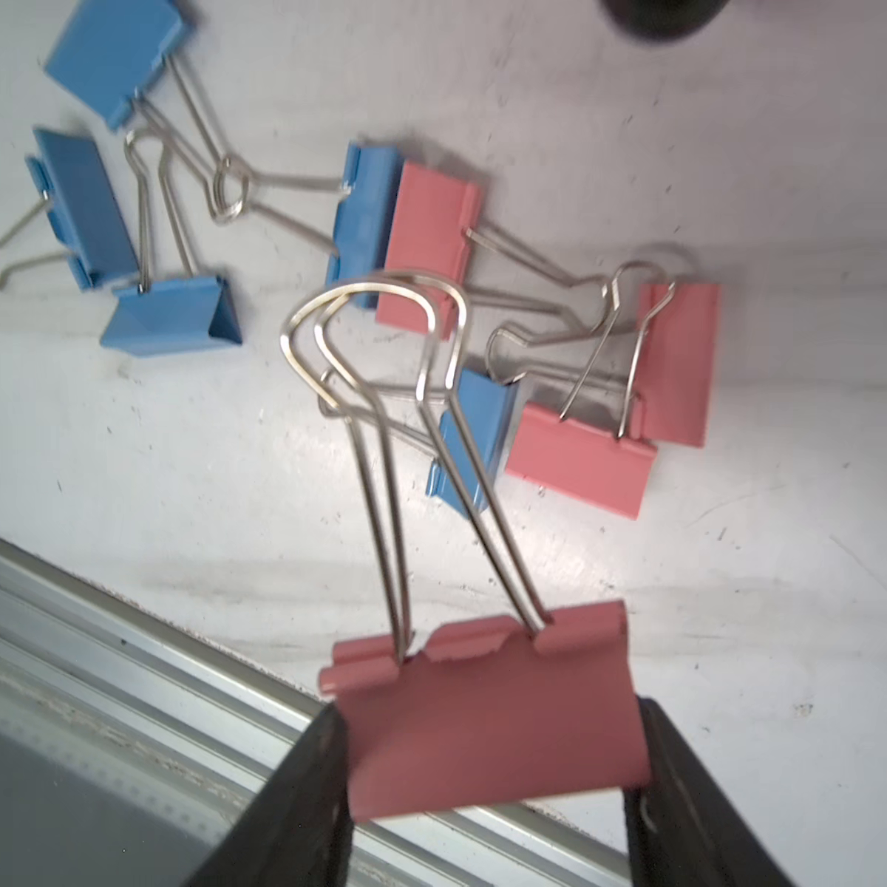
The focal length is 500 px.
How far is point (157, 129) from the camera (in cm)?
18.1
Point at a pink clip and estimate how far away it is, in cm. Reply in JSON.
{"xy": [437, 201], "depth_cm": 15.8}
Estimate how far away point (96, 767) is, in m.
0.266
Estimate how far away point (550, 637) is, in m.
0.081
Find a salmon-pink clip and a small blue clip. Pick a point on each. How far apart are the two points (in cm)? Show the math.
Salmon-pink clip: pixel (674, 364), depth ≈ 16.0 cm
Small blue clip: pixel (117, 41), depth ≈ 16.9 cm
Gap in the image plane ≈ 21.3 cm
Depth gap = 16.9 − 16.0 = 0.9 cm
Total distance = √(gap in the image plane² + depth gap²) = √(21.3² + 0.9²) = 21.3 cm
